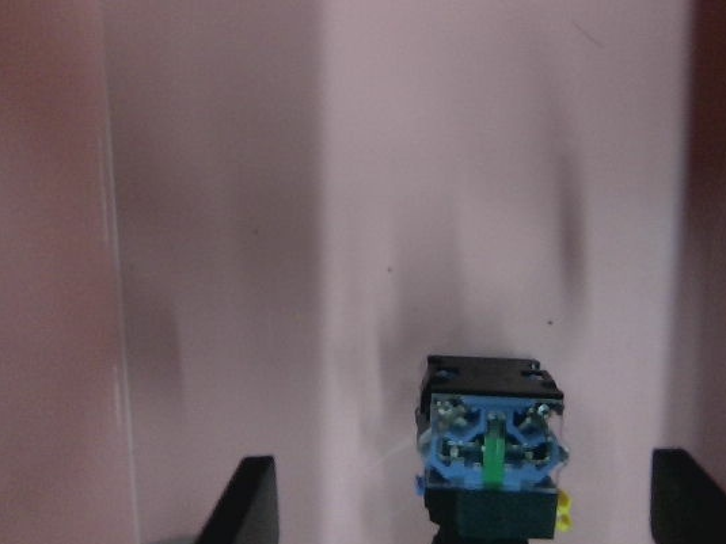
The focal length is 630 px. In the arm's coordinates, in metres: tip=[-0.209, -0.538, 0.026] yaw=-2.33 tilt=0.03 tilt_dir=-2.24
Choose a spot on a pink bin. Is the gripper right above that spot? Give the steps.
Pink bin: at (56, 253)
Going straight down, the gripper lands at: (459, 467)
Gap right in the image: about -0.095 m
Gap up in the image: about 0.058 m
Image right, in the arm's axes = (cos(yaw), sin(yaw)) = (cos(-2.33), sin(-2.33)) = (-0.688, -0.725)
Image up, in the arm's axes = (-sin(yaw), cos(yaw)) = (0.725, -0.688)
Move = gap right * image right + gap up * image up = -0.095 * (-0.688, -0.725) + 0.058 * (0.725, -0.688) = (0.107, 0.029) m
New position = tip + move = (-0.209, -0.538) + (0.107, 0.029) = (-0.102, -0.509) m
Distance to move = sqrt(0.107^2 + 0.029^2) = 0.111 m
Lined up (within 0.02 m)? 0.111 >= 0.02, so no
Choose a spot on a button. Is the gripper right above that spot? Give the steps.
Button: at (493, 449)
Going straight down, the gripper lands at: (459, 467)
Gap right in the image: about 0.007 m
Gap up in the image: about 0.008 m
Image right, in the arm's axes = (cos(yaw), sin(yaw)) = (cos(-2.33), sin(-2.33)) = (-0.688, -0.725)
Image up, in the arm's axes = (-sin(yaw), cos(yaw)) = (0.725, -0.688)
Move = gap right * image right + gap up * image up = 0.007 * (-0.688, -0.725) + 0.008 * (0.725, -0.688) = (0.001, -0.011) m
New position = tip + move = (-0.209, -0.538) + (0.001, -0.011) = (-0.208, -0.549) m
Distance to move = sqrt(0.001^2 + (-0.011)^2) = 0.011 m
Lined up (within 0.02 m)? 0.011 < 0.02, so yes
